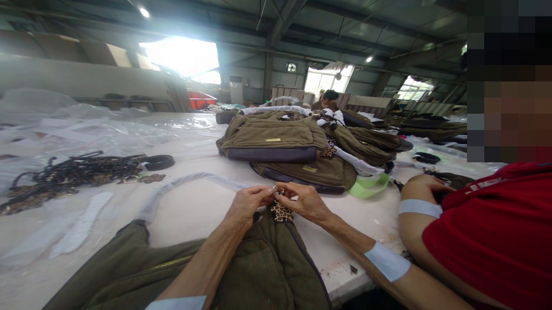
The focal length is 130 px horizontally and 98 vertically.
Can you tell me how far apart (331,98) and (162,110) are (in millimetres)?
2384

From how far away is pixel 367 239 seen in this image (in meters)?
0.231

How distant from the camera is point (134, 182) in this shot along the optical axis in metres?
0.406

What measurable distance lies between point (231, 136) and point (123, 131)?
26.21 inches

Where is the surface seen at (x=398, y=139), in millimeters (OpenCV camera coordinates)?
(399, -63, 442)

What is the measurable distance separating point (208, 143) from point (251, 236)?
0.622 metres

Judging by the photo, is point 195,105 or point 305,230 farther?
point 195,105

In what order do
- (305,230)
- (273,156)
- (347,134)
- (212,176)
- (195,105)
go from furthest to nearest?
1. (195,105)
2. (347,134)
3. (212,176)
4. (273,156)
5. (305,230)

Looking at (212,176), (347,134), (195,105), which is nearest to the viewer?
(212,176)

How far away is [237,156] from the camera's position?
15.61 inches

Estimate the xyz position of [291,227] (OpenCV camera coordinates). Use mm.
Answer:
(28, 188, 257)

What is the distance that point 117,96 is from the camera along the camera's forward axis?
187.7 cm

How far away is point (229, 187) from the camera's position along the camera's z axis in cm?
38.5

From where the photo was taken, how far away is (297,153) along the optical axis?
0.371 m

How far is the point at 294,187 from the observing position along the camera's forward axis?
0.935 feet

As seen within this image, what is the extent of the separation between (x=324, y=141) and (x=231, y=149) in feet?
0.907

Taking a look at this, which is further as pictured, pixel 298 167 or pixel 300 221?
pixel 298 167

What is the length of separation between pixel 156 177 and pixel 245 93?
7.186 metres

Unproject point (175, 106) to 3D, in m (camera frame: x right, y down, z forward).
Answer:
(-1.547, -0.946, 2.046)

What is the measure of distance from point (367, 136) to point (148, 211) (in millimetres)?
688

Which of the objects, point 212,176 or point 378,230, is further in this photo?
point 212,176

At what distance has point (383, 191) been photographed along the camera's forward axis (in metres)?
0.445

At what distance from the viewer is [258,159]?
1.278 feet
